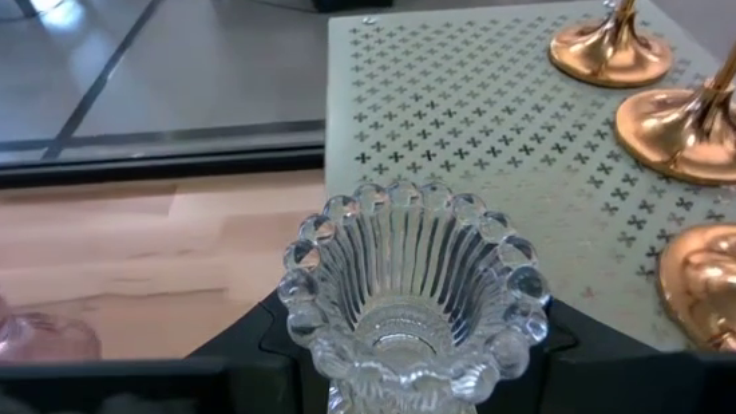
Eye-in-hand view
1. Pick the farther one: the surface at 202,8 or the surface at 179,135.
surface at 202,8
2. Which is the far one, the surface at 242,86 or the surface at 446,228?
surface at 242,86
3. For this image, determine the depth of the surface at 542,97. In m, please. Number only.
0.24
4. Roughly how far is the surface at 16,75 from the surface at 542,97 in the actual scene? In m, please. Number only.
2.78
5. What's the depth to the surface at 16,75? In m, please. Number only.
2.17
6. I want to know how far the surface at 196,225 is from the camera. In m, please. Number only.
0.38
